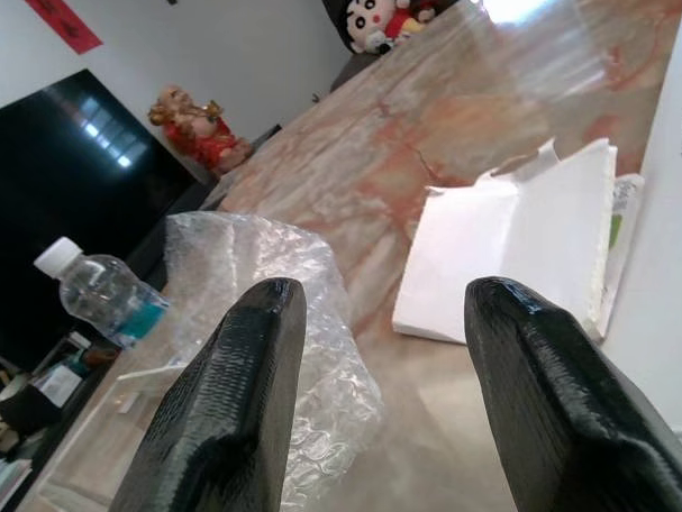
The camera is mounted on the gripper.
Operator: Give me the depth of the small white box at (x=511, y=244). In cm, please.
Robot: 21.1 cm
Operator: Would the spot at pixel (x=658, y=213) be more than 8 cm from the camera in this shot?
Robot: yes
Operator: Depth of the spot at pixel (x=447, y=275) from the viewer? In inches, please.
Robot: 8.8 in
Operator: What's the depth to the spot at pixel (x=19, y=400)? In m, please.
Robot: 1.002 m
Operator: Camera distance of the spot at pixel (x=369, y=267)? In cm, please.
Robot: 31.1 cm
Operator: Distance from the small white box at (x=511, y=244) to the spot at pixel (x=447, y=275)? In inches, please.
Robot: 1.3 in
